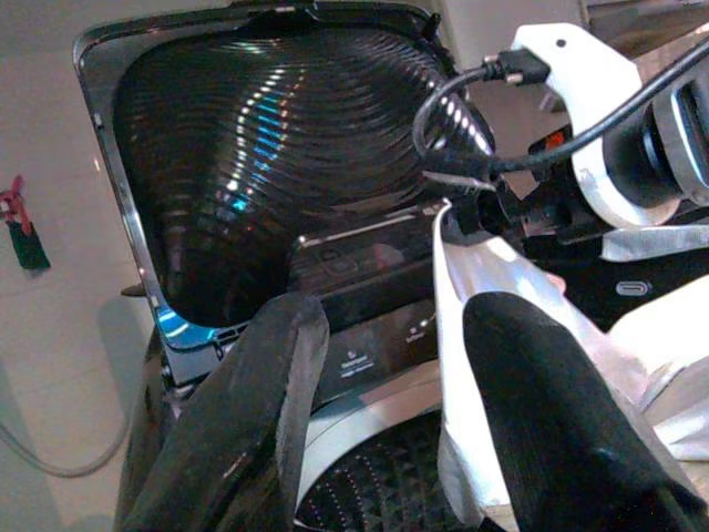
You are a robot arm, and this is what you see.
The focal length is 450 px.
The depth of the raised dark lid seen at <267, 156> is 47.6 centimeters.
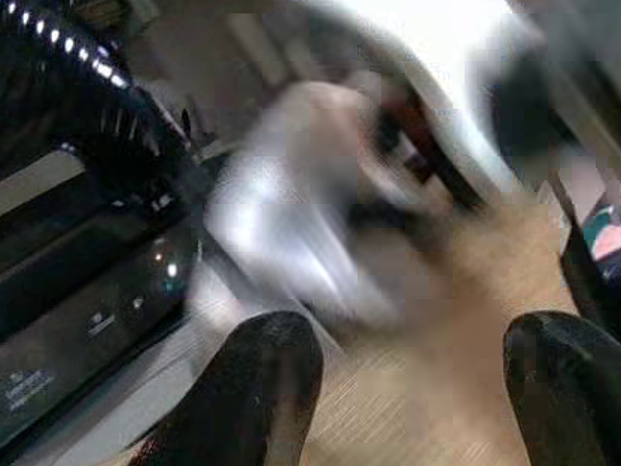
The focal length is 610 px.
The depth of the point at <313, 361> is 10.1 centimeters.
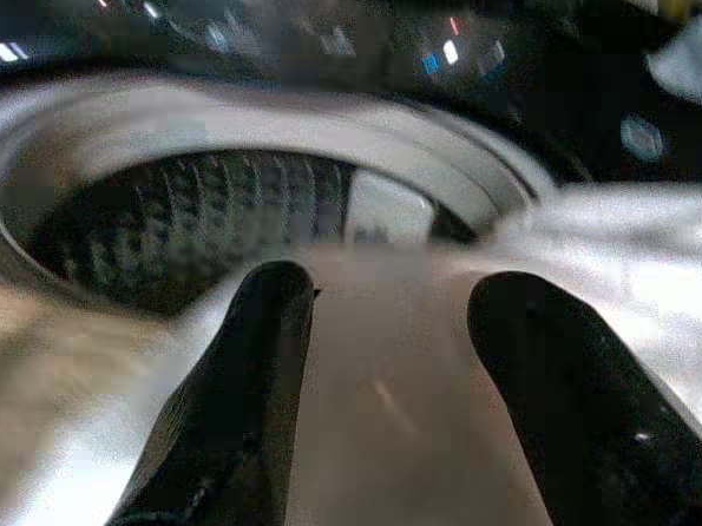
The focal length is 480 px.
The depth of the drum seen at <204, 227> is 58.7 centimeters.
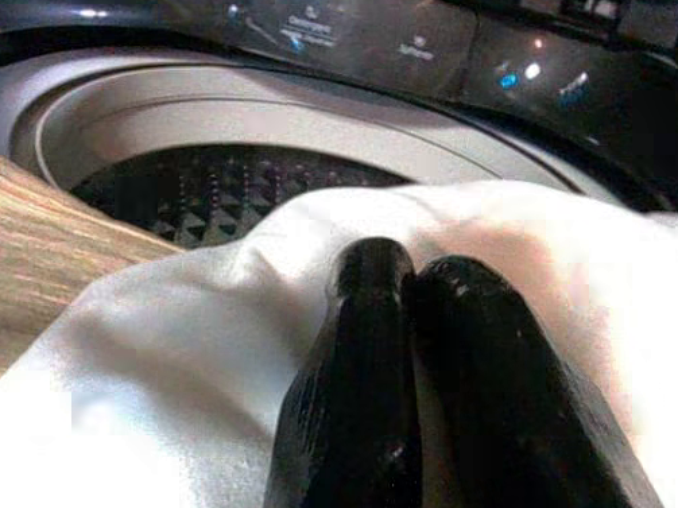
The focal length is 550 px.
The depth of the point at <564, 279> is 10.8 centimeters.
